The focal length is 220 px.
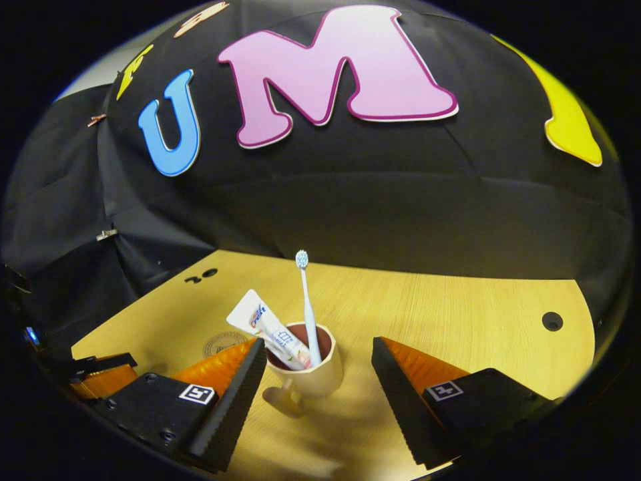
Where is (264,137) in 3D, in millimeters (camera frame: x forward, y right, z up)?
(326, -97, 203)

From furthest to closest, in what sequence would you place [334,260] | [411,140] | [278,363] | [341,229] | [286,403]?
[334,260] → [341,229] → [411,140] → [278,363] → [286,403]

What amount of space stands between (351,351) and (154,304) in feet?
1.794

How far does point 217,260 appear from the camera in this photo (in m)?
0.662

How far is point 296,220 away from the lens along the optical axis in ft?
1.445

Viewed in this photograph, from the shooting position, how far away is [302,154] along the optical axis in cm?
32.9

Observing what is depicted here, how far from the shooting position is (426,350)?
9.01 inches

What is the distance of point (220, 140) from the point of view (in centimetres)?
36.1

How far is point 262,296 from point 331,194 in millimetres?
277

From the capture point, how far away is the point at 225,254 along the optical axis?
0.693 metres

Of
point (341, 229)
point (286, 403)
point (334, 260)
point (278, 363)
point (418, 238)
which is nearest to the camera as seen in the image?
point (286, 403)

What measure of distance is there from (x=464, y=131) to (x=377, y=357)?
0.315 metres

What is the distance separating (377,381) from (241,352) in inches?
7.66

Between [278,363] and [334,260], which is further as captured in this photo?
[334,260]

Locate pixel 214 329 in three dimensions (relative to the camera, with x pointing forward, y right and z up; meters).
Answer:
(0.346, -0.206, -0.195)

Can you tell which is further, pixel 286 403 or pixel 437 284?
pixel 437 284

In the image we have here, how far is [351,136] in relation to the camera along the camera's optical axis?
28.1 cm

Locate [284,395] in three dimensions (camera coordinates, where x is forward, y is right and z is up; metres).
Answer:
(0.150, -0.033, -0.165)

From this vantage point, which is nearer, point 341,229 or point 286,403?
point 286,403

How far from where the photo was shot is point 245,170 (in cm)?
39.3

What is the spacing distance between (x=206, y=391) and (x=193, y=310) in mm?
453

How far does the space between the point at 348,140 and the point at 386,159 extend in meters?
0.065

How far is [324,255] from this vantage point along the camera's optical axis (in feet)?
1.577
